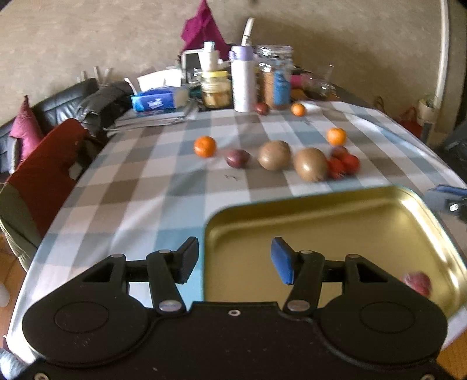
Prompt: Okay, the orange seen at <205, 147> versus the tissue box seen at <163, 98>: which one's closer to the camera? Return JSON.
Response: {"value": "orange"}

Prompt: Planning a pinch grasp: is the orange seen at <205, 147> narrower than the 0.7 in finger gap? Return JSON.
Response: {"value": false}

